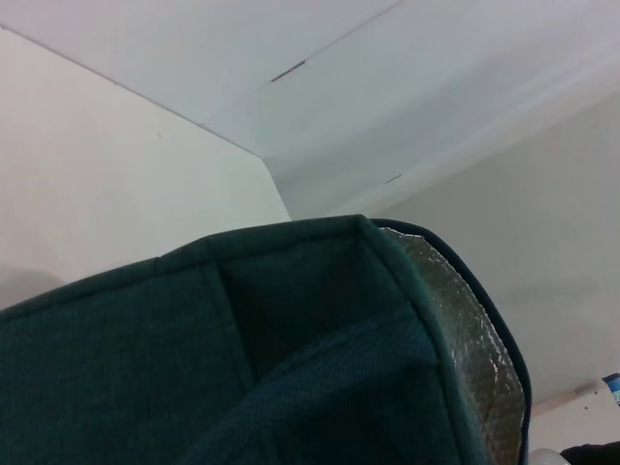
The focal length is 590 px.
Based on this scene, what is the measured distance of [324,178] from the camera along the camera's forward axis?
1.079m

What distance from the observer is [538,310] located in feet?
4.936

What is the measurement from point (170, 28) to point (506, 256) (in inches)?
47.45

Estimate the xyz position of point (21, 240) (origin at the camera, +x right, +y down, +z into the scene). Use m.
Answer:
(-0.157, 0.004, 0.323)

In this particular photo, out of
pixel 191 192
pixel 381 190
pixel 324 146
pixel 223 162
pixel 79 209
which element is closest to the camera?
pixel 79 209

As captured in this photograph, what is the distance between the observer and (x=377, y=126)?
930 mm

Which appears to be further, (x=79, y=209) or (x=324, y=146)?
(x=324, y=146)

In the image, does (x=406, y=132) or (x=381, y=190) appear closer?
(x=406, y=132)

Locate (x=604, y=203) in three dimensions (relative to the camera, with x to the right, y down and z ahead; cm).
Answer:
(71.3, -7.0, 145.2)

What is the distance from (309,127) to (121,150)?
38.0 centimetres

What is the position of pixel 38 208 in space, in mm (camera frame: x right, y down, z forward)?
(-160, -14, 349)

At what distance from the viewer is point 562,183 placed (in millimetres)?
1464

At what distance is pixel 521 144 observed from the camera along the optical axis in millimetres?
1471

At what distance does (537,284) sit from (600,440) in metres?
0.408

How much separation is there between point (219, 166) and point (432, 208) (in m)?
0.931

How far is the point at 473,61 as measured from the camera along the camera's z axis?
2.740 feet

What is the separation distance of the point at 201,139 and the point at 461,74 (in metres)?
0.410

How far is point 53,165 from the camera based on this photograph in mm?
386

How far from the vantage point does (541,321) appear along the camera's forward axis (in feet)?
4.944

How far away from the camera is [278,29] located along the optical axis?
55.6 cm

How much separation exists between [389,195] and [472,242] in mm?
255

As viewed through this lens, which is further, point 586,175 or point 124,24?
point 586,175

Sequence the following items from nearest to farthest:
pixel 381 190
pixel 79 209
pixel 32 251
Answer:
pixel 32 251
pixel 79 209
pixel 381 190
